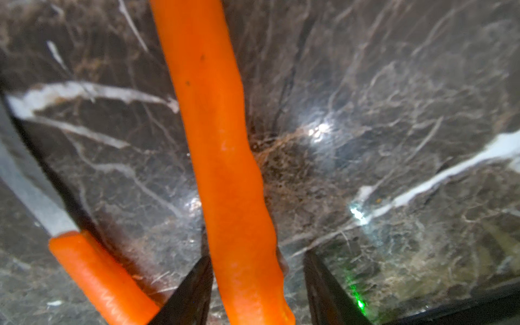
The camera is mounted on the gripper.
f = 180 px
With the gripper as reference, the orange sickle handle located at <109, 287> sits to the left.
